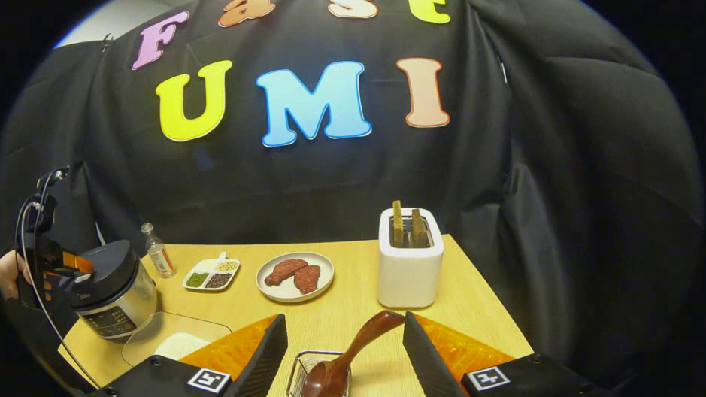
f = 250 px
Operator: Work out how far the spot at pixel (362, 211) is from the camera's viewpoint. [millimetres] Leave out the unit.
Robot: 815
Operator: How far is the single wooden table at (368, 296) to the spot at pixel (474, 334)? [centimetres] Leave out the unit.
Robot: 24.4
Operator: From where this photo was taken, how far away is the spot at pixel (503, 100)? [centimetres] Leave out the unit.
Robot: 72.3
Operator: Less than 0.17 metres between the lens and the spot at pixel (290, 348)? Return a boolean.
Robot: False
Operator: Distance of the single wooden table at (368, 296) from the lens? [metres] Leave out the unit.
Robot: 0.478
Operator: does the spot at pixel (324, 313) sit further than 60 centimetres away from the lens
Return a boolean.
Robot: False
